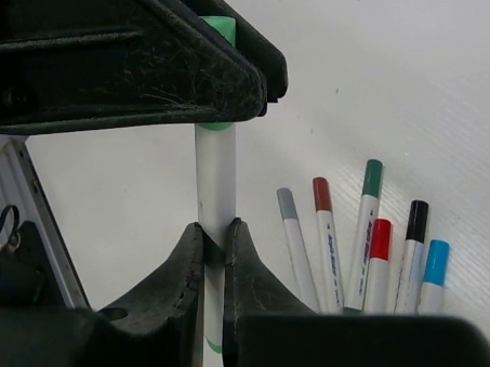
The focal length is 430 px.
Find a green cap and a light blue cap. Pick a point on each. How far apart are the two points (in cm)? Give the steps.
Green cap: at (373, 170), depth ≈ 33.4 cm
Light blue cap: at (438, 254), depth ≈ 28.7 cm
Gap in the image plane ≈ 6.5 cm
Depth gap = 33.4 − 28.7 = 4.7 cm
Distance = √(gap in the image plane² + depth gap²) = √(6.5² + 4.7²) = 8.0 cm
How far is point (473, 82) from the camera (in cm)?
32.1
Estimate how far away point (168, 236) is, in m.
0.433
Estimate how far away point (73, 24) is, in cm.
10.6
